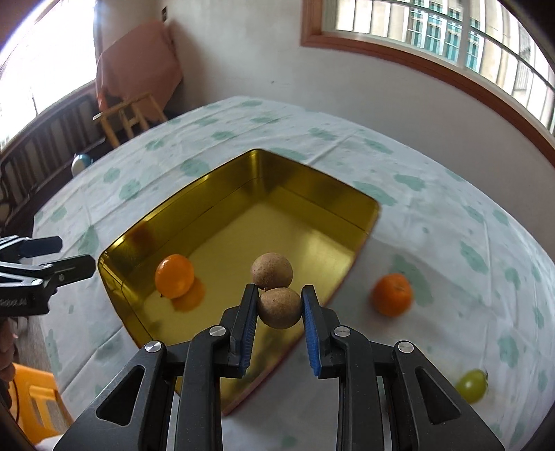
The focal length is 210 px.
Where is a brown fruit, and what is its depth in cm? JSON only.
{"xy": [280, 307], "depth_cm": 10.2}
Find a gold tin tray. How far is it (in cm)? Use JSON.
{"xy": [261, 202], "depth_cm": 26.3}
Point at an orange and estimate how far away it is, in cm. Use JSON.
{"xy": [392, 293], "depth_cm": 15.7}
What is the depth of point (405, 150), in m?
0.396
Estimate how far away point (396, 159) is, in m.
0.366
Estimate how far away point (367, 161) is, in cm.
34.6
